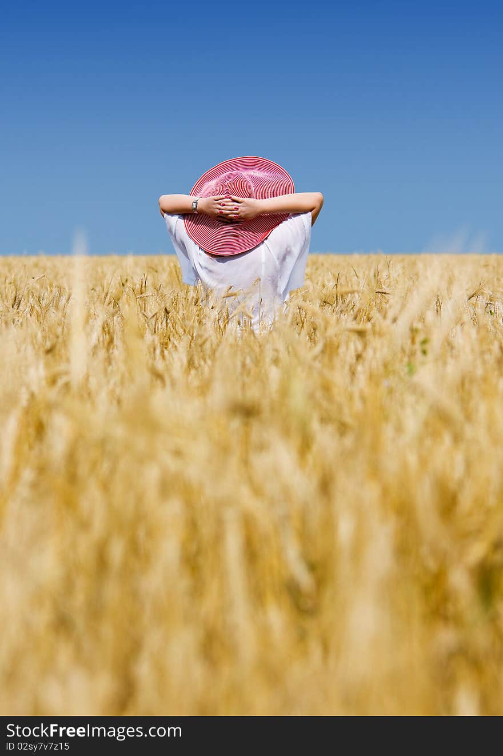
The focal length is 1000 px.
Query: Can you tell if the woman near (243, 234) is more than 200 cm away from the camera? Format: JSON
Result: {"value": true}
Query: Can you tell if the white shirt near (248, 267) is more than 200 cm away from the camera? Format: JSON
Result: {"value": true}
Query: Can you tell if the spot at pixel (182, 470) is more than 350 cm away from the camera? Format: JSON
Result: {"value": false}
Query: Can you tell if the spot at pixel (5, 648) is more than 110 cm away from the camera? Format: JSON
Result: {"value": true}
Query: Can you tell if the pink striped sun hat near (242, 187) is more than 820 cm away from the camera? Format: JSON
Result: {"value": false}
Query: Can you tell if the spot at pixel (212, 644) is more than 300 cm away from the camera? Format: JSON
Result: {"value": false}
